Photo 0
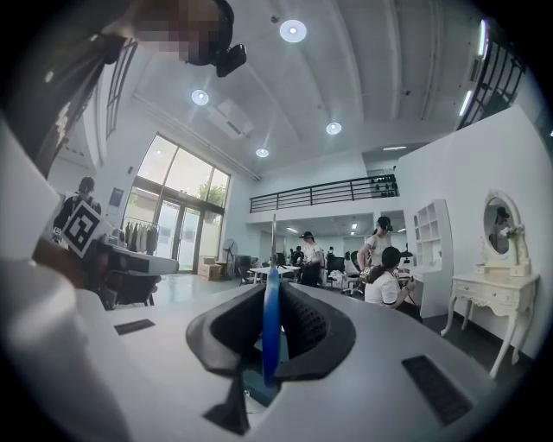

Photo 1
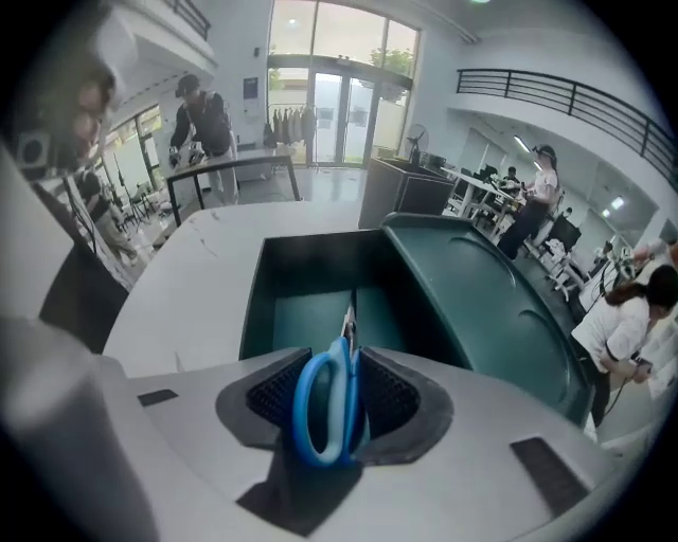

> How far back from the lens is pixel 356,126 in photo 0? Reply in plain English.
Relative to the camera, pixel 356,126 in photo 0 sits at a depth of 13.3 ft.
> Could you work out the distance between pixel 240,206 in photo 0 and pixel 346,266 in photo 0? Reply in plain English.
distance from pixel 240,206 in photo 0 to pixel 346,266 in photo 0 is roughly 16.0 ft
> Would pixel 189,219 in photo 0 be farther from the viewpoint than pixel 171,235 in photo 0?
Yes
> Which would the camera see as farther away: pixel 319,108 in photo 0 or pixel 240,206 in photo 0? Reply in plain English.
Checking pixel 319,108 in photo 0 against pixel 240,206 in photo 0, the farther from the camera turns out to be pixel 240,206 in photo 0.
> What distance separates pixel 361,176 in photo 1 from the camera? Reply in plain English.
Pixel 361,176 in photo 1 sits 11.9 ft from the camera.
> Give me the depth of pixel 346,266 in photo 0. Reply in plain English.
Along the camera's viewing axis, pixel 346,266 in photo 0 is 11.2 ft out.
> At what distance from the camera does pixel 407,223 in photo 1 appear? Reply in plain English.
Pixel 407,223 in photo 1 sits 0.5 ft from the camera.
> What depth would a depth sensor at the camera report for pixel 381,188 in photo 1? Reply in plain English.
The z-distance from the camera to pixel 381,188 in photo 1 is 0.7 ft.
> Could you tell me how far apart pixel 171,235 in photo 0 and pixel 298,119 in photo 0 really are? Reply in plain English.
distance from pixel 171,235 in photo 0 to pixel 298,119 in photo 0 is roughly 20.1 ft
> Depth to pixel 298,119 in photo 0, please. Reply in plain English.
Seen from the camera, pixel 298,119 in photo 0 lies at a depth of 13.8 ft.
